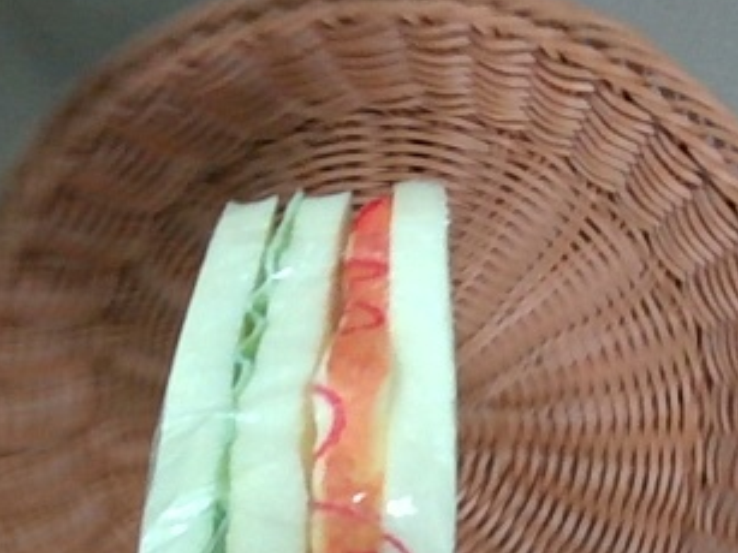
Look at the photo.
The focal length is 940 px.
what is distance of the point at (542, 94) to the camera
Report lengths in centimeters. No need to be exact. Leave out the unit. 29
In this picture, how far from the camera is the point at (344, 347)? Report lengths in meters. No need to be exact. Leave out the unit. 0.14
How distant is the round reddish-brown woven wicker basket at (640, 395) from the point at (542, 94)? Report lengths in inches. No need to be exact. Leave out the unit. 4
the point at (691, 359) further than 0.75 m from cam Nope.
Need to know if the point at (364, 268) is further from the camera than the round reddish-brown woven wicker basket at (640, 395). Nope.
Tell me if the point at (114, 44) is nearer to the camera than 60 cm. Yep.
